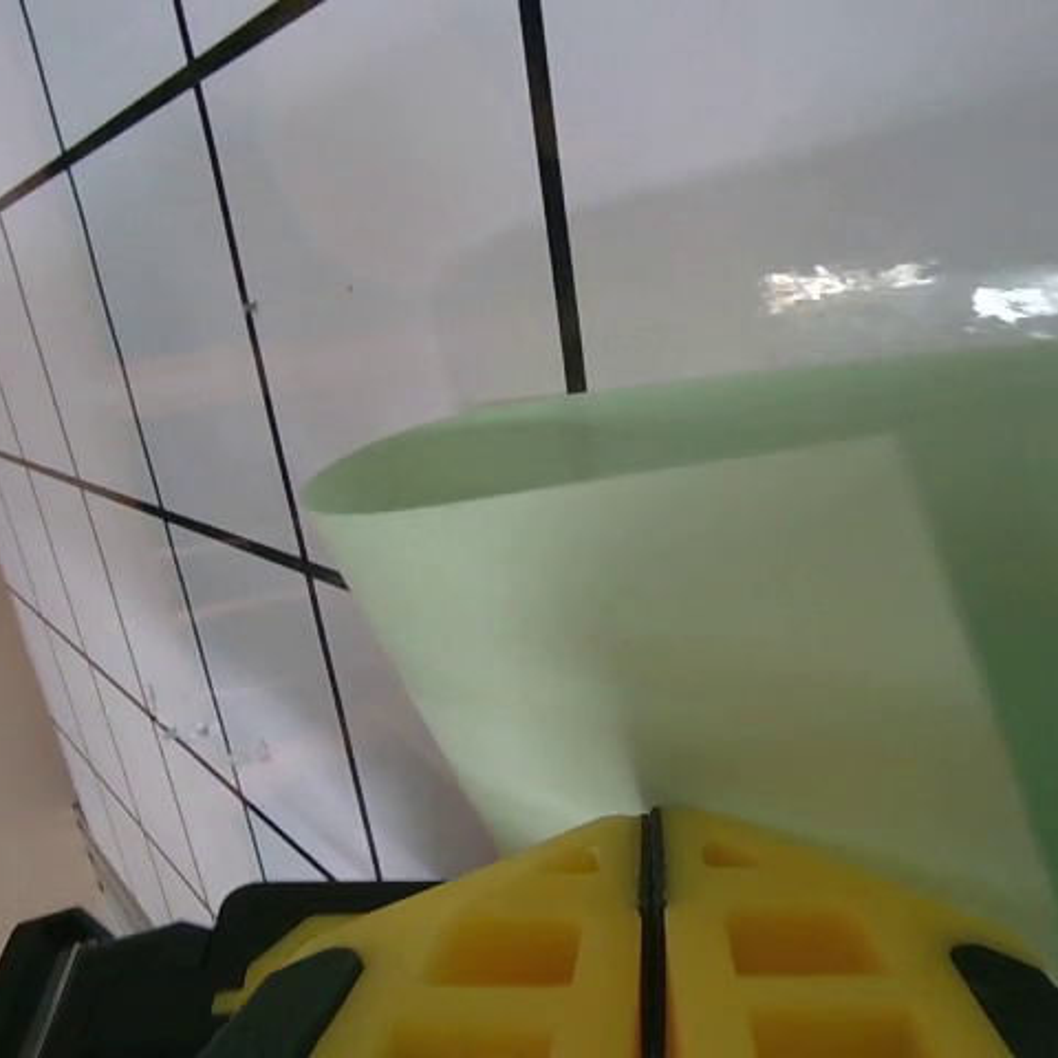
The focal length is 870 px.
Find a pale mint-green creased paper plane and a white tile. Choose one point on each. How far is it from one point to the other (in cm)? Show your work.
Pale mint-green creased paper plane: at (838, 607), depth ≈ 8.7 cm
White tile: at (146, 186), depth ≈ 19.7 cm
Offset across the image ≈ 15.8 cm
Depth offset = 19.7 − 8.7 = 11.0 cm
Distance = √(offset across the image² + depth offset²) = √(15.8² + 11.0²) = 19.3 cm
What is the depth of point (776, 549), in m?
0.09
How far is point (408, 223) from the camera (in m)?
0.13
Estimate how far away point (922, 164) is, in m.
0.07
